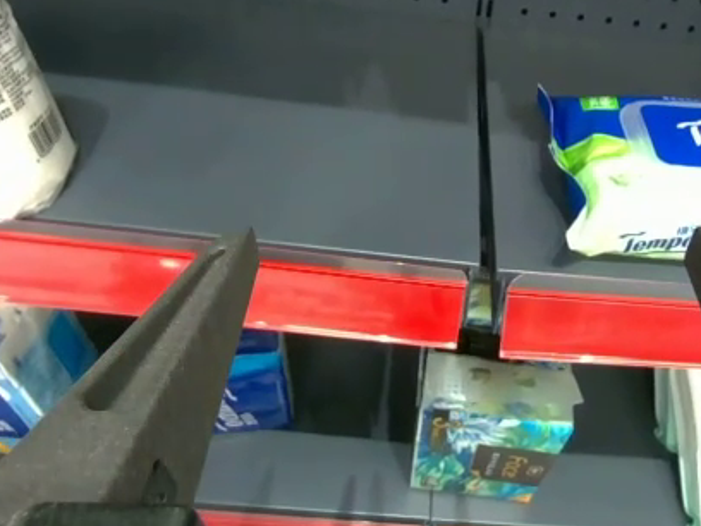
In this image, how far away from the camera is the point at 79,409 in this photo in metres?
0.08

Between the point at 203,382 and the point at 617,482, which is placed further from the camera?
the point at 617,482

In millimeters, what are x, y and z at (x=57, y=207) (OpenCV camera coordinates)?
(-152, -29, 316)

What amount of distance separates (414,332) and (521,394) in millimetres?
234

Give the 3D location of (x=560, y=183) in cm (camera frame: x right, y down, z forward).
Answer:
(13.2, -5.0, 33.7)

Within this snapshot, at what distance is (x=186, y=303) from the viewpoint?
10.3 centimetres

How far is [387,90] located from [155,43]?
179mm

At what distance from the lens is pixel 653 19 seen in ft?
1.51

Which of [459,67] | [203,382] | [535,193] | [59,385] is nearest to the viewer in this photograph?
[203,382]

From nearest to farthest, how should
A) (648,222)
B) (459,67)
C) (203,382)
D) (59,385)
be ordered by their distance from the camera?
(203,382) < (648,222) < (459,67) < (59,385)

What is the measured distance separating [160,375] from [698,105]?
1.119ft

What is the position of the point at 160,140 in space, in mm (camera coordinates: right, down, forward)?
(-114, -75, 360)

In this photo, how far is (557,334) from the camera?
0.28 meters

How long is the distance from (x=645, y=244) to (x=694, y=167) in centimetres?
4.7

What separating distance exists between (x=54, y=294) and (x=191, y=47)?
0.23m

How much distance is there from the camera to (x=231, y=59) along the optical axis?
430 mm

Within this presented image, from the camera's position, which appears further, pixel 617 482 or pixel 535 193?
pixel 617 482

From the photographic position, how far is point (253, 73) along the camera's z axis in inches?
16.43

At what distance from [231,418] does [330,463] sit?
0.414ft

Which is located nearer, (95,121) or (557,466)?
(95,121)

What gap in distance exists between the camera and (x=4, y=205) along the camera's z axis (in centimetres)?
30.0

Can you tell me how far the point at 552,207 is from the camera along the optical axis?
321 mm

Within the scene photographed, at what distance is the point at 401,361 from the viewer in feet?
2.44
